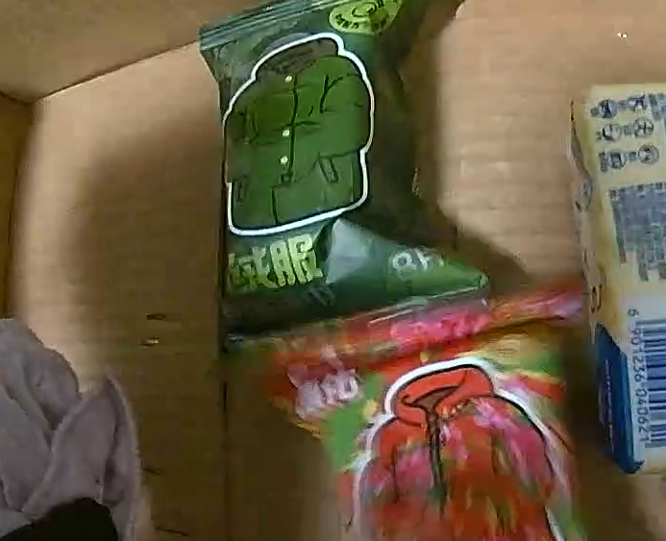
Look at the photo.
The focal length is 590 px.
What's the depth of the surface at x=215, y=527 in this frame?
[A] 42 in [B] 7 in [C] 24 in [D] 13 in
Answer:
[B]
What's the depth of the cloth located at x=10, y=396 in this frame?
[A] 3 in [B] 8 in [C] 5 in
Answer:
[C]
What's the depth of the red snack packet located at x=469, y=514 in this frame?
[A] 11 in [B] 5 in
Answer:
[B]
